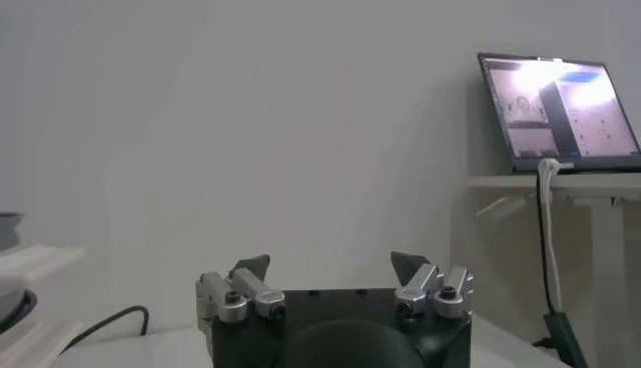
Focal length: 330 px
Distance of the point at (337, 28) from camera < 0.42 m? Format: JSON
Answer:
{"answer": false}
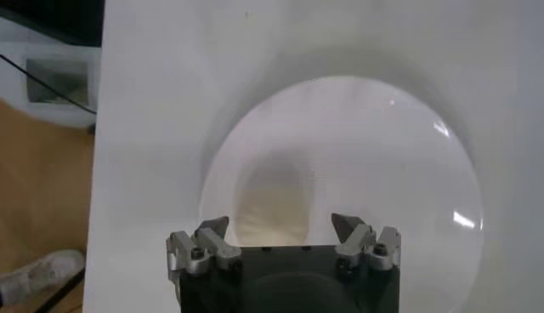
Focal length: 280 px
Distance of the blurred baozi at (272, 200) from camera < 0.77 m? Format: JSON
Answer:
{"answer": true}
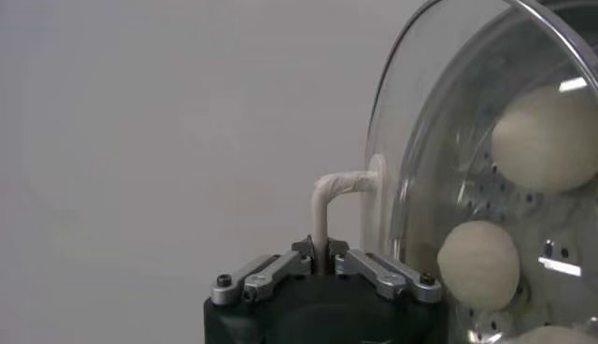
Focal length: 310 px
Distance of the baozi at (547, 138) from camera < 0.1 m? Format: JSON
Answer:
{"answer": false}
